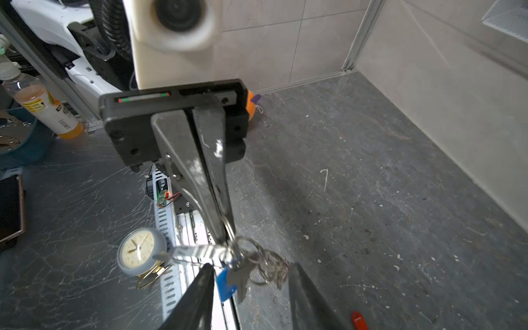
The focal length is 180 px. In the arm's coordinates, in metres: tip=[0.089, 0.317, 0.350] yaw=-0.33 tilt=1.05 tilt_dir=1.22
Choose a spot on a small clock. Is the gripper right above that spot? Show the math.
Small clock: at (139, 250)
Going straight down, the gripper lands at: (246, 290)
Error right in the picture ~ -0.213 m
Error up in the picture ~ 0.064 m
Picture right, in the arm's axes = (cos(yaw), sin(yaw)) = (cos(-0.33), sin(-0.33)) = (0.946, -0.324)
Picture up, in the arm's axes = (-sin(yaw), cos(yaw)) = (0.324, 0.946)
Move = error right * picture right + error up * picture up = -0.213 * (0.946, -0.324) + 0.064 * (0.324, 0.946) = (-0.181, 0.130) m
Goal = tip + move = (0.089, 0.317) + (-0.181, 0.130) = (-0.092, 0.447) m
Distance to move = sqrt((-0.181)**2 + 0.130**2) = 0.223 m
Lined up (within 0.02 m)? 0.223 >= 0.02, so no
